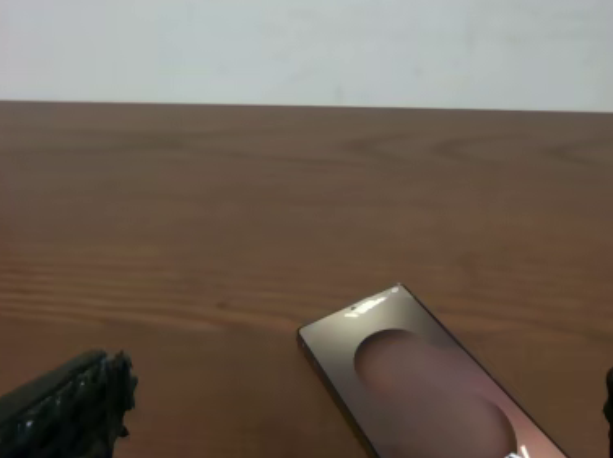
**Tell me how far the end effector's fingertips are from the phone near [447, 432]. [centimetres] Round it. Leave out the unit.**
18

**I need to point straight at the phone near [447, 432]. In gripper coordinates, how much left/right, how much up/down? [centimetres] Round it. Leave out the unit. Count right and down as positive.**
(4, 14)

